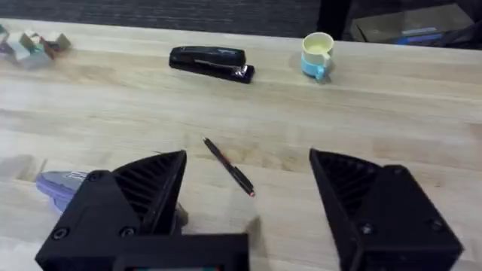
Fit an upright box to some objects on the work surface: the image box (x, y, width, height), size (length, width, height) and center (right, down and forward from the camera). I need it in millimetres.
- blue cup: [301, 56, 25, 24], [56, 13, 43], [136, -124, 529] mm
- black stapler: [169, 46, 86, 38], [177, 36, 61], [-64, -149, 554] mm

